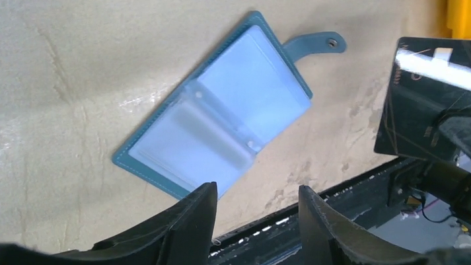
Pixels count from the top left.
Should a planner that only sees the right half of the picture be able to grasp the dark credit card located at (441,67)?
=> Yes
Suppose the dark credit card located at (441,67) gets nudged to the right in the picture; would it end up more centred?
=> No
